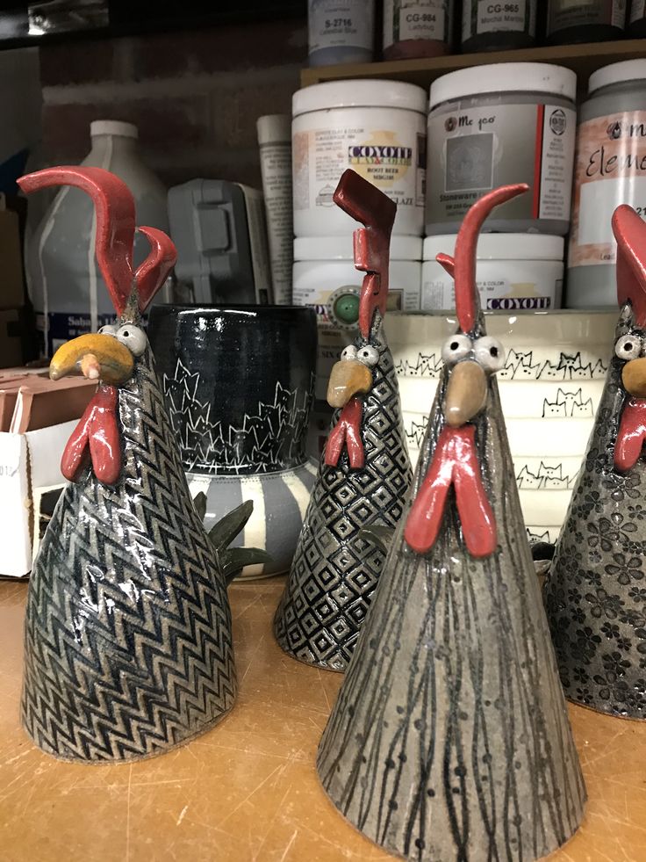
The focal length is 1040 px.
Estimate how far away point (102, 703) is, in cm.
46.3
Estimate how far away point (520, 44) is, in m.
0.685
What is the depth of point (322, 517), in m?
0.533
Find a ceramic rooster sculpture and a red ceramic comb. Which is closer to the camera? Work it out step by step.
Ceramic rooster sculpture: pixel (124, 540), depth ≈ 46.4 cm
Red ceramic comb: pixel (369, 240), depth ≈ 51.2 cm
Comparison: 46.4 < 51.2
Closer to the camera: ceramic rooster sculpture
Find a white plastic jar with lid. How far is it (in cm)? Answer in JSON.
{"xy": [501, 146], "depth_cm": 65.8}
